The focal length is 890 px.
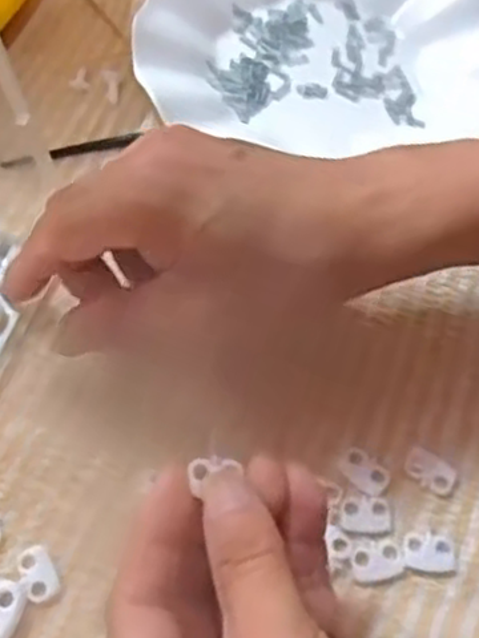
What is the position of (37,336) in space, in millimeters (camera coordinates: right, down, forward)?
(-84, 7, 372)

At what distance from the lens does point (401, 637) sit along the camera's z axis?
32.2cm

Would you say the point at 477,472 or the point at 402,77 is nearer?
the point at 477,472

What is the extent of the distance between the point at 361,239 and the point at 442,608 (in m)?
0.131

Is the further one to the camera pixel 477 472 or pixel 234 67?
pixel 234 67

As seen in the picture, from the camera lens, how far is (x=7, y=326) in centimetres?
36.8

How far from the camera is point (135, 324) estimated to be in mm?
324

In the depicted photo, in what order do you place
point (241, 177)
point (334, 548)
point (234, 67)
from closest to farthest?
point (241, 177)
point (334, 548)
point (234, 67)

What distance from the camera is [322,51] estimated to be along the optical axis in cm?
45.6

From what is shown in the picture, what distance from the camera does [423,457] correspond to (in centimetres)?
35.7

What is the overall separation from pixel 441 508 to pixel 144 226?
0.508 feet

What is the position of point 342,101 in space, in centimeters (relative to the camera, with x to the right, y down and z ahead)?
(5.1, -10.9, 43.9)

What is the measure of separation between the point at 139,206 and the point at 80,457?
11.1 cm

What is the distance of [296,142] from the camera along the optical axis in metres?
0.425

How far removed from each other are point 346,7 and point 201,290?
24.5cm

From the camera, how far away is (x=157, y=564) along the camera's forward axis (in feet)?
0.922

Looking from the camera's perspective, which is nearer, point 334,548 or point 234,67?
point 334,548

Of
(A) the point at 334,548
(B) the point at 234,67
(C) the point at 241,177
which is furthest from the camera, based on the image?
(B) the point at 234,67

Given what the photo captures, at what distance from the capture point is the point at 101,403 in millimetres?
364

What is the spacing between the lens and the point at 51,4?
467 mm

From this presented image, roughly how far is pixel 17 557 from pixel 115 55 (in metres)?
0.248

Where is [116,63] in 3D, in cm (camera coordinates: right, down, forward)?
(-6.3, -13.1, 44.0)

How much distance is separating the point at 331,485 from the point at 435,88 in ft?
0.672
